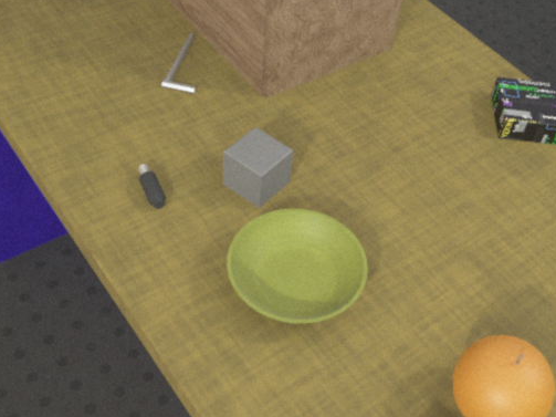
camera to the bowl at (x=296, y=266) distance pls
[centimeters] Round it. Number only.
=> 60
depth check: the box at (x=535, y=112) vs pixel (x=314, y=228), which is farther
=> box at (x=535, y=112)
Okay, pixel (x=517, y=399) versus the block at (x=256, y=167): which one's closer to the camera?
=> pixel (x=517, y=399)
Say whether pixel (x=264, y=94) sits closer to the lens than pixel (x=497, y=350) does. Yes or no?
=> No
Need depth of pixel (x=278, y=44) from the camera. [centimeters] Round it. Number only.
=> 69
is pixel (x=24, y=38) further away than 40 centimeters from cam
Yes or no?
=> Yes
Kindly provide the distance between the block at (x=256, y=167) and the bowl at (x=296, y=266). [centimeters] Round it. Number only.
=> 9
